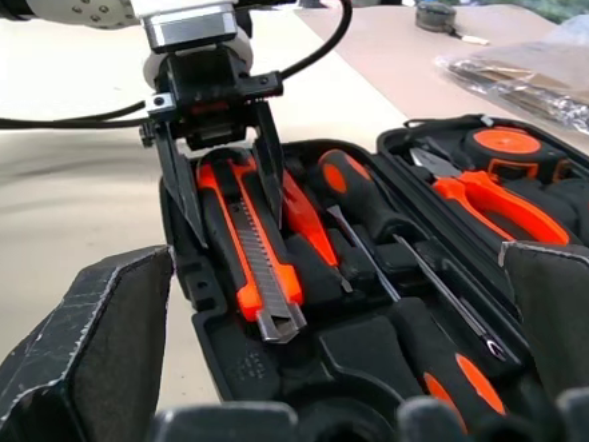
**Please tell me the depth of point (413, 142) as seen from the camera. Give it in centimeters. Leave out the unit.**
39.3

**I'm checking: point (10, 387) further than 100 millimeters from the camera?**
no

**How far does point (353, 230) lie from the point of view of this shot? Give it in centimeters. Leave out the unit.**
30.2

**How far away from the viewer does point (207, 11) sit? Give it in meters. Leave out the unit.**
0.256

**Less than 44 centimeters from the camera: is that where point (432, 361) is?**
yes

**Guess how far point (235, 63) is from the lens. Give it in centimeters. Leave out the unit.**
28.8

